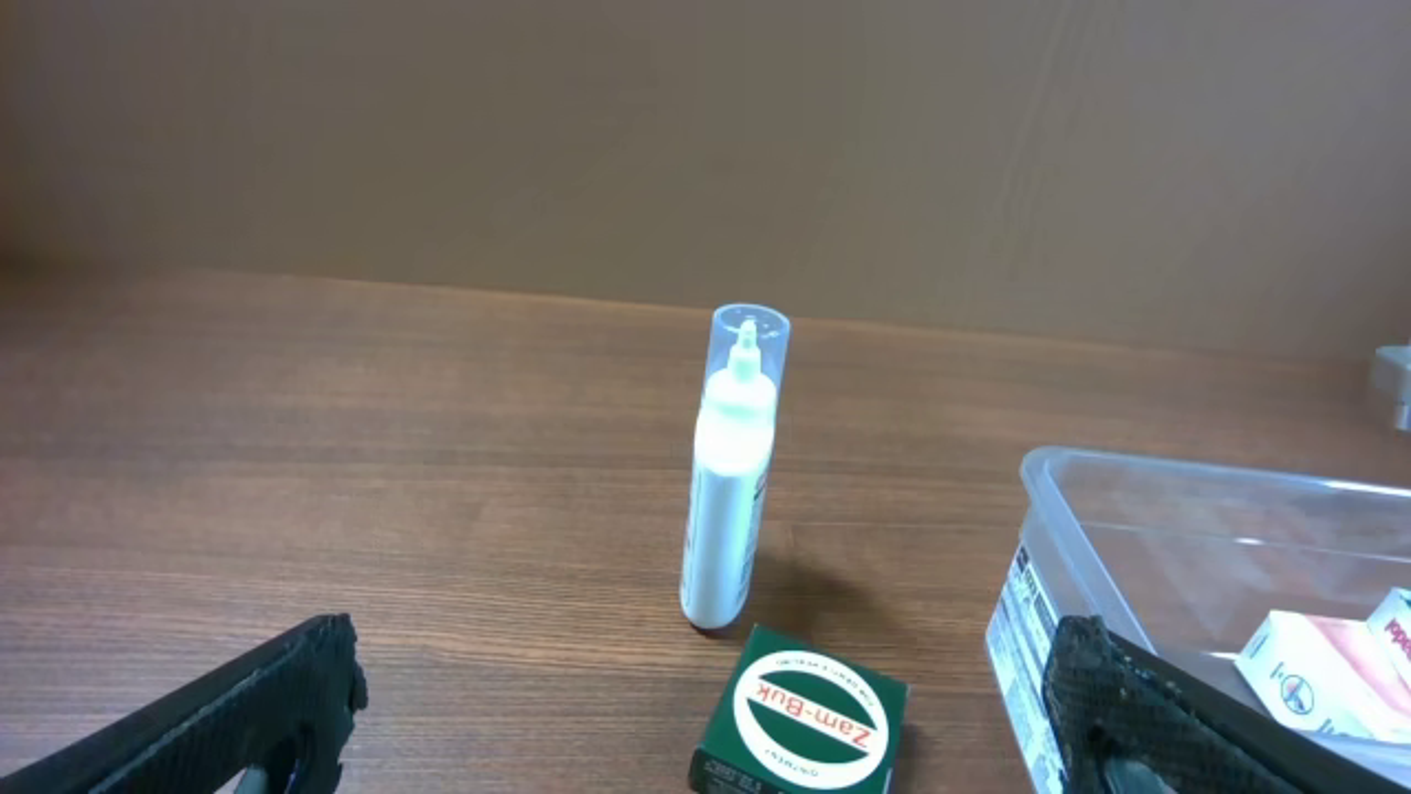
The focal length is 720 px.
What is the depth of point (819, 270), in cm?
61.9
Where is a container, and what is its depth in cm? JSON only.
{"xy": [1173, 548], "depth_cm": 30.9}
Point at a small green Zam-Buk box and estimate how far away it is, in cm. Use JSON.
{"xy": [805, 724], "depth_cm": 25.5}
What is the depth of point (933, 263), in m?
0.618
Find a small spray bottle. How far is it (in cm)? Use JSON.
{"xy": [746, 353], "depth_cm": 27.1}
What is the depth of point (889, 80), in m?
0.541
